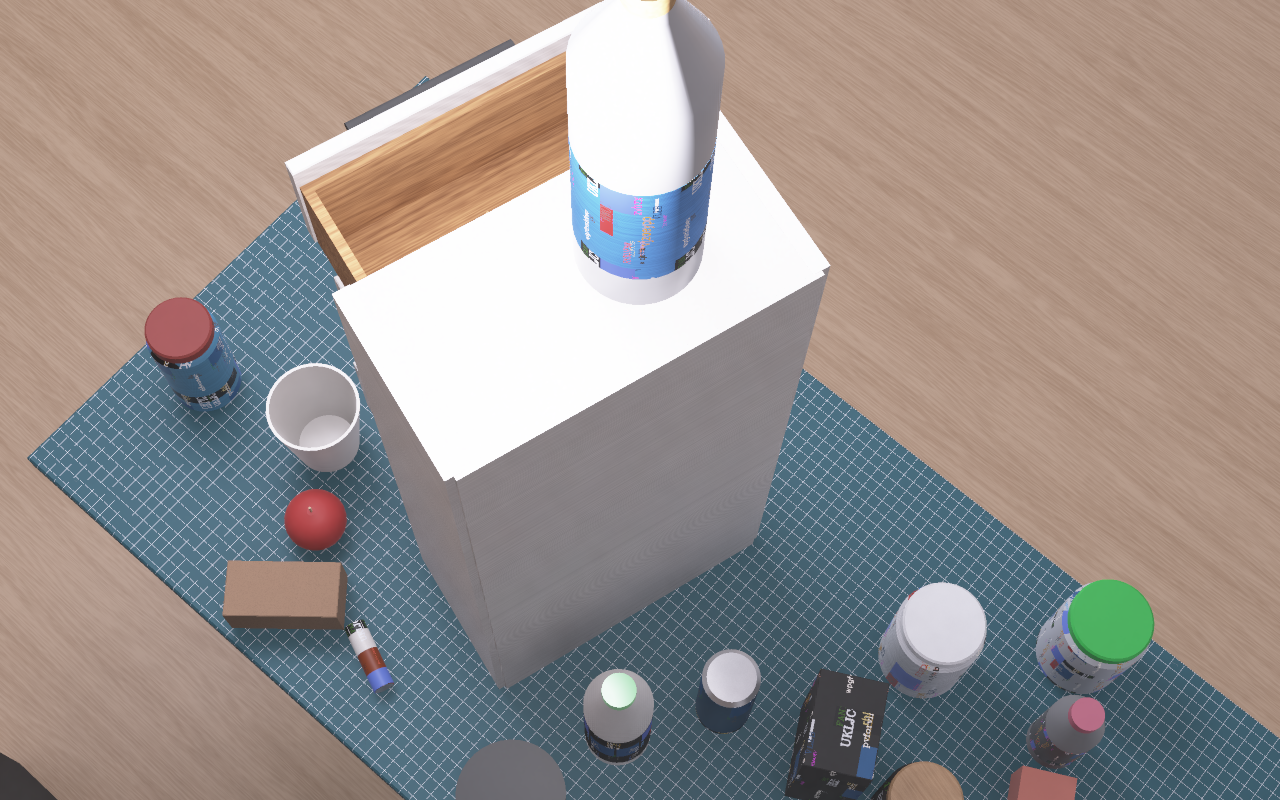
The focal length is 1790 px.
Prompt: Check whether point (570, 84) lies at a greater depth than the can at (727, 691). Write 1 for yes and 0 for no.
Response: 0

Prompt: Depth estimate for the box at (285, 595), please. Answer in feet. Number only.
Response: 5.6

Prompt: From the battery at (369, 656), how far is the box at (285, 595) (feet)? Number only.
Response: 0.3

Prompt: distance camera the jar at (932, 640)
Answer in feet. Number only.
Response: 5.3

Prompt: Depth estimate for the battery at (369, 656), please. Answer in feet. Number only.
Response: 5.6

Prompt: If you measured from the camera, would point (1210, 278) or point (657, 336) be closer?
Response: point (657, 336)

Prompt: From the camera's viewpoint, is point (899, 797) closer in than point (715, 310)? Write 1 for yes and 0 for no.
Response: 0

Prompt: Calculate the distance from the jar at (932, 640) to the can at (727, 691). Answer in feet. Number only.
Response: 0.6

